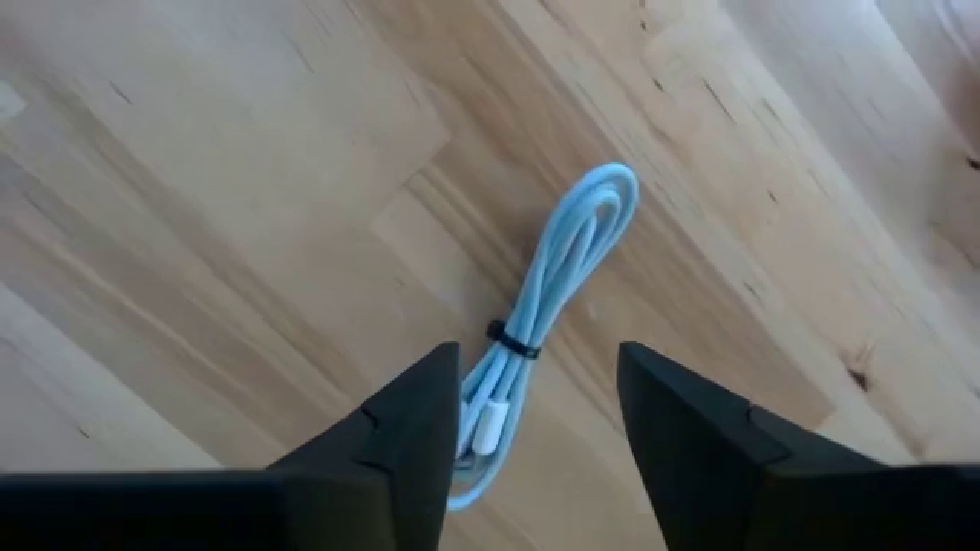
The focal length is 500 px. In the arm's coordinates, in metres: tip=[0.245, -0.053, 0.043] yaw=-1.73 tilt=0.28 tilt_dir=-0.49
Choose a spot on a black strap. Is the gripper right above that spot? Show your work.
Black strap: pixel (495, 329)
Spot straight below the gripper: (524, 326)
Error right in the picture: about -0.008 m
Error up in the picture: about -0.002 m
Picture right, in the arm's axes = (cos(yaw), sin(yaw)) = (cos(-1.73), sin(-1.73)) = (-0.159, -0.987)
Picture up, in the arm's axes = (-sin(yaw), cos(yaw)) = (0.987, -0.159)
Move = error right * picture right + error up * picture up = -0.008 * (-0.159, -0.987) + (-0.002) * (0.987, -0.159) = (-0.001, 0.008) m
New position = tip + move = (0.245, -0.053) + (-0.001, 0.008) = (0.244, -0.045) m
Length of the move = sqrt((-0.001)^2 + 0.008^2) = 0.008 m
Lined up (within 0.02 m)? 0.008 < 0.02, so yes
